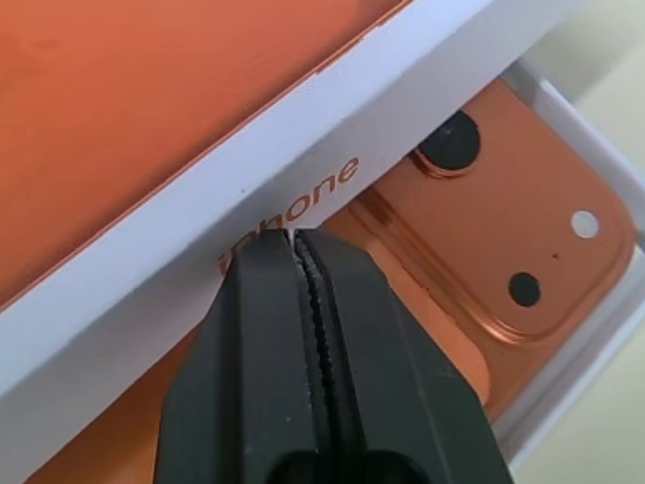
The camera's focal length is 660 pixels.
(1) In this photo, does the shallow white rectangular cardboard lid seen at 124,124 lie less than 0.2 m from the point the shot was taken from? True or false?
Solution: True.
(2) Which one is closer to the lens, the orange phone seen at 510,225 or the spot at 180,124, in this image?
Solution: spot at 180,124
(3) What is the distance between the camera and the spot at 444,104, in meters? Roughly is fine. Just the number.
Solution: 0.12
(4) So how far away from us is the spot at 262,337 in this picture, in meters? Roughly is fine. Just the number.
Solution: 0.07
